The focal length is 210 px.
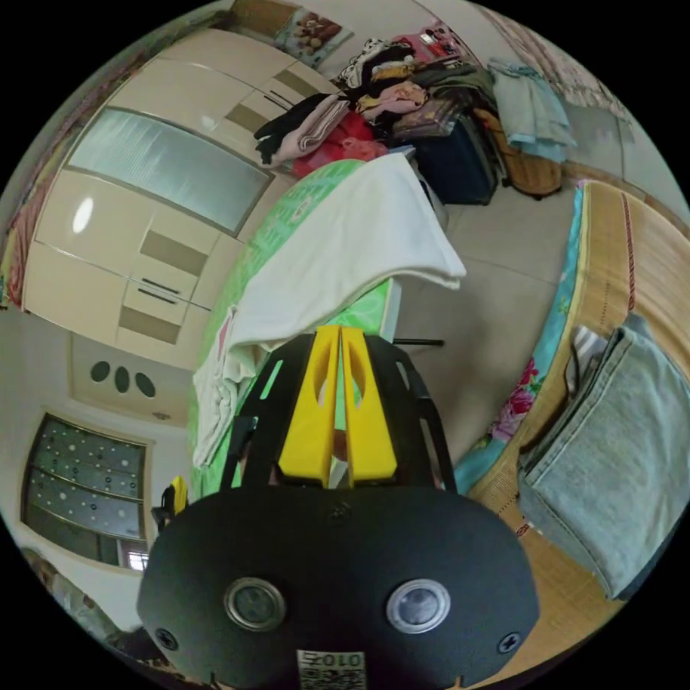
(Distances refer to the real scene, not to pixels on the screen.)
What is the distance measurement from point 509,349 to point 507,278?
14.29 inches

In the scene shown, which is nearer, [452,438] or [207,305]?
[452,438]

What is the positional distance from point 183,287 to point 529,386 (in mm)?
1609

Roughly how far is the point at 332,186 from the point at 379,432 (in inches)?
18.17

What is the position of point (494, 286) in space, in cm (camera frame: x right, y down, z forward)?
(75.2, -30.3, 88.6)

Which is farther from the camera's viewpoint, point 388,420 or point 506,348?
point 506,348

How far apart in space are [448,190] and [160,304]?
1.958 meters

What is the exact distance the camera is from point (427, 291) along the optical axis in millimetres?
1180

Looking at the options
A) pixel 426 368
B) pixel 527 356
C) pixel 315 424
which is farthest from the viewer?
pixel 426 368

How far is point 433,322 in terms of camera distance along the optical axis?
43.26 inches

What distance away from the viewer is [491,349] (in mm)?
835

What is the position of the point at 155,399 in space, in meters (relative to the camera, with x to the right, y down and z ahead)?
(-2.124, 0.583, 1.722)

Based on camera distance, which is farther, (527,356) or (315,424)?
(527,356)

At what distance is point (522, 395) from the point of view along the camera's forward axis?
298 millimetres

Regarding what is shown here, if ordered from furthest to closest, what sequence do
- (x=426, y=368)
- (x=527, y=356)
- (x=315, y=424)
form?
(x=426, y=368)
(x=527, y=356)
(x=315, y=424)

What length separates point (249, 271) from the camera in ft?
2.019

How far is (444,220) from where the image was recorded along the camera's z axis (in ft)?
3.861

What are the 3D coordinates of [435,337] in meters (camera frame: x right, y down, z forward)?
(0.484, -0.046, 1.067)

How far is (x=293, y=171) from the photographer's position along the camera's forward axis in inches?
37.45

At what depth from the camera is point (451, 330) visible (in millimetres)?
1010

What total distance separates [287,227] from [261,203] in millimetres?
922

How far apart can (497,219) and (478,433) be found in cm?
118.7

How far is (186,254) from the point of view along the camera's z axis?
986 mm
